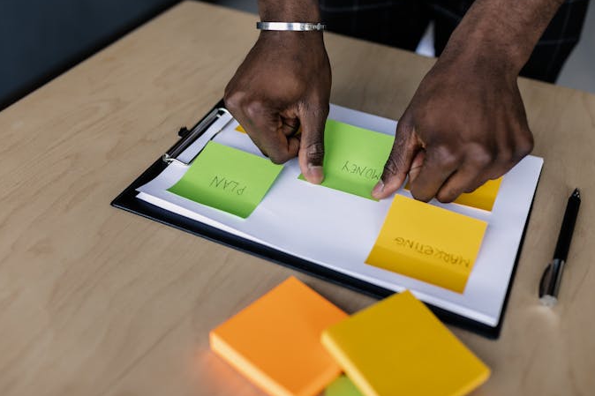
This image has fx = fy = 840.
How much distance separates the camera from the white paper?
roughly 638 mm

Let me know the depth of the clipboard at (x=269, y=251).
roughly 623 mm

Camera-to-yellow sticky note at (x=428, y=243) range?
roughly 618 mm

How far is the surface at (x=27, y=299) from where the picture was taken?
roughly 588 mm

Range to the black pen?
roughly 616 mm

2000 mm — is the green sticky note at (x=228, y=179) closer than that to the camera? (yes/no)
yes

The metal bangle — depth?
roughly 728 mm

From this vantage point, how far off is the surface at (x=296, y=34)?
roughly 727 mm

